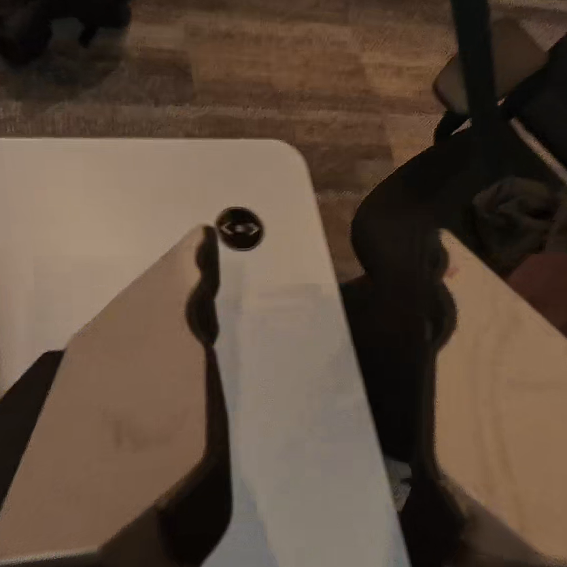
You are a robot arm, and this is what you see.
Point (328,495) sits 33.4cm from the camera.
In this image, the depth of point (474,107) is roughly 23.1cm.
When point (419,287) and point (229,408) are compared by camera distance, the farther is point (419,287).
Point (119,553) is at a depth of 6.5cm.
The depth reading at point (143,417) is 8.1cm.
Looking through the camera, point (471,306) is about 9.9cm away.
